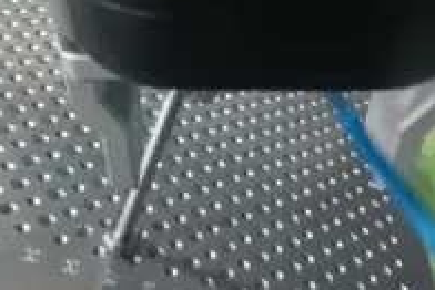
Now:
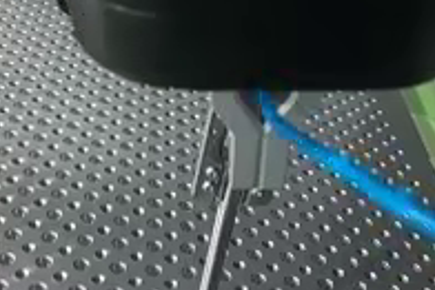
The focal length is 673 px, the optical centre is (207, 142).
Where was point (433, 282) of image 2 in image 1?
[362, 231]
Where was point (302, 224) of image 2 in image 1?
[256, 155]
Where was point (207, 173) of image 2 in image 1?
hidden
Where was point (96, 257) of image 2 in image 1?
[56, 137]
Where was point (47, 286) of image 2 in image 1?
[4, 150]
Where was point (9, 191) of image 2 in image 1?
out of view
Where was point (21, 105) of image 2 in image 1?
out of view
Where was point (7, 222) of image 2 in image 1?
out of view
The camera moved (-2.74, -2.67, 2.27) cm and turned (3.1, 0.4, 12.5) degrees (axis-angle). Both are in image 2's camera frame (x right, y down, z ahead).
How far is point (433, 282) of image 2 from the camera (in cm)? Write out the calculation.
In image 1: (362, 231)
Lens distortion: small
Without the rotation = (362, 231) rotated by (-3.1, -0.4, -12.5) degrees = (378, 232)
Parallax in x = 378 - 433 = -55 px
Pixels from centre = 378 - 207 = 171 px
Depth = (focal length * move right - pixels from centre * move ahead) / parallax = (673 * (-2.74) - 171 * 2.27) / (-55) = (-1844.02 - 388.17) / (-55) = -2232.19 / (-55) = 40.6 cm
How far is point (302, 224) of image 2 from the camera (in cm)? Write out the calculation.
In image 1: (256, 155)
Lens distortion: small
Without the rotation = (256, 155) rotated by (-3.1, -0.4, -12.5) degrees = (257, 181)
Parallax in x = 257 - 302 = -45 px
Pixels from centre = 257 - 207 = 50 px
Depth = (focal length * move right - pixels from centre * move ahead) / parallax = (673 * (-2.74) - 50 * 2.27) / (-45) = (-1844.02 - 113.5) / (-45) = -1957.52 / (-45) = 43.5 cm
